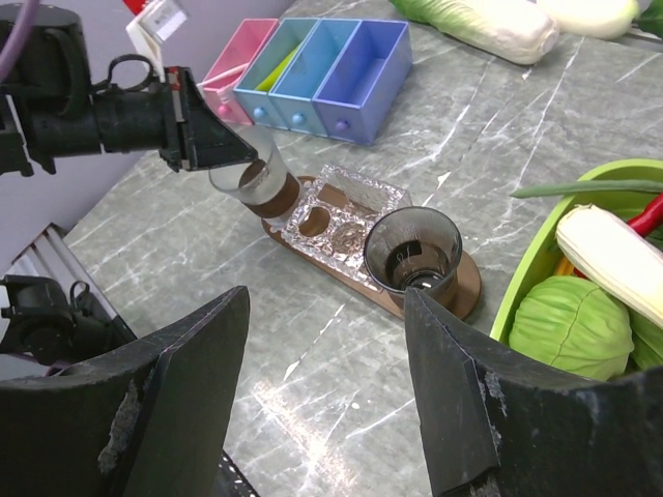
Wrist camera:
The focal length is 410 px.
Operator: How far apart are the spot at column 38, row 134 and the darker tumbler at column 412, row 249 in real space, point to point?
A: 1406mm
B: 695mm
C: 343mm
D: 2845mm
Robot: C: 343mm
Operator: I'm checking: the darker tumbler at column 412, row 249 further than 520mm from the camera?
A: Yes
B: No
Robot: B: No
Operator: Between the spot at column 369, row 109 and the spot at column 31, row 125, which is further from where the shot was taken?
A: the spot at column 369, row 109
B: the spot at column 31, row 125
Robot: A: the spot at column 369, row 109
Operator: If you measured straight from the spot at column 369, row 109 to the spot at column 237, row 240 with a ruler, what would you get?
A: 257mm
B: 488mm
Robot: A: 257mm
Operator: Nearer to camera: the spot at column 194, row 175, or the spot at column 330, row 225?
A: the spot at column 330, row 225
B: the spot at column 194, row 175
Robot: A: the spot at column 330, row 225
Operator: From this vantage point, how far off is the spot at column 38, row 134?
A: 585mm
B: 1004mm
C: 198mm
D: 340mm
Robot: D: 340mm
